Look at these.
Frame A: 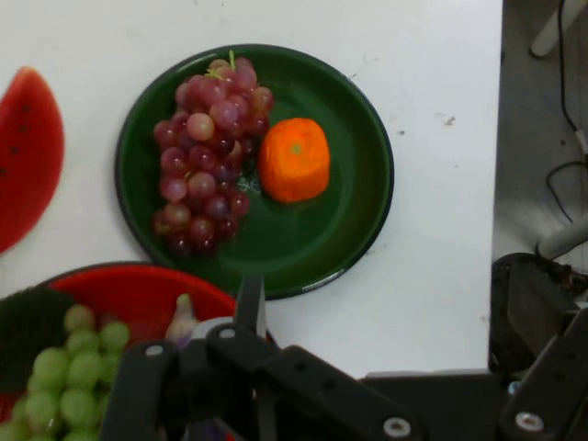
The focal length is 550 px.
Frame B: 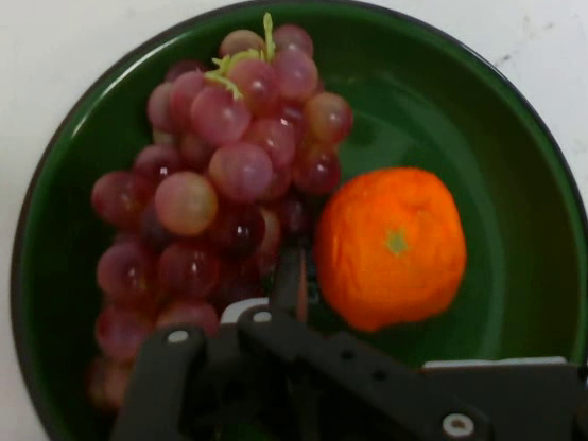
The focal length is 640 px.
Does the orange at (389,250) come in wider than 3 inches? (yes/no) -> no
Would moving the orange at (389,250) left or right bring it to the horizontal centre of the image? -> left
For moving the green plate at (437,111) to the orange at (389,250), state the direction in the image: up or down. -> down
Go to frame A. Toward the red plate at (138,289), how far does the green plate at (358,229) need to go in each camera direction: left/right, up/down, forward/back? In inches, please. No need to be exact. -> left: 7 inches; down: 2 inches; back: 2 inches
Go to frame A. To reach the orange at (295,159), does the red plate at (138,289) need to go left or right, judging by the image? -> right
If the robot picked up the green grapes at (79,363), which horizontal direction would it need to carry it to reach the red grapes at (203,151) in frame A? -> right
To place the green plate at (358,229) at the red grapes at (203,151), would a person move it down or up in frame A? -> up
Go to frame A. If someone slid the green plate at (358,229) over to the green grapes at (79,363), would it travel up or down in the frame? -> down
